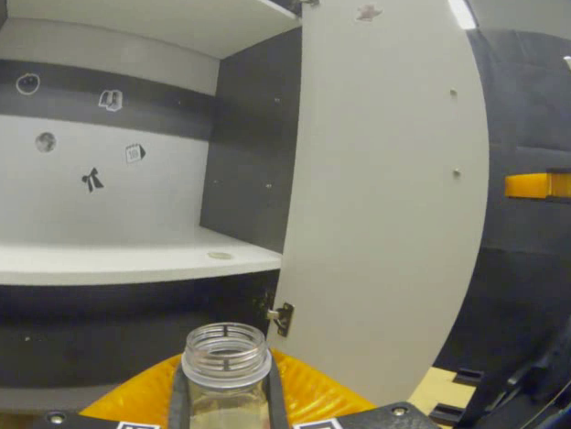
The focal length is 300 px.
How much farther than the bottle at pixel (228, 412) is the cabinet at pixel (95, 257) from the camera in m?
~0.181 meters
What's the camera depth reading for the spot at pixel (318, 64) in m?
~0.397 meters
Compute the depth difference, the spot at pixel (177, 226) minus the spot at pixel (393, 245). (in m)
~0.267 meters
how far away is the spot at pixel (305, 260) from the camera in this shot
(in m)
~0.412 meters
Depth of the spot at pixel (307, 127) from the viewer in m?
~0.416 meters
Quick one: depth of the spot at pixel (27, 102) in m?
~0.328 meters
